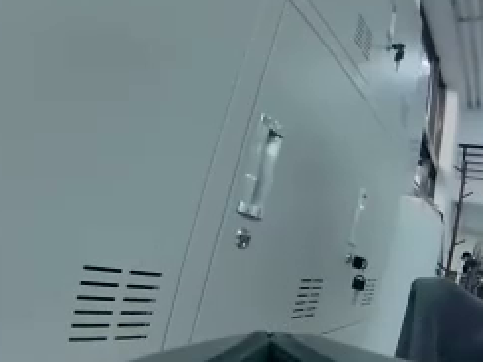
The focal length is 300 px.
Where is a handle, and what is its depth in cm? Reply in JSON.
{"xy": [262, 163], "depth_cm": 31.6}
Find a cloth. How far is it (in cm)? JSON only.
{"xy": [450, 327], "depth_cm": 17.2}
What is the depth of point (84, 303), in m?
0.191
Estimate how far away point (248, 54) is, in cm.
27.9
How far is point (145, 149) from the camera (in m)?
0.214
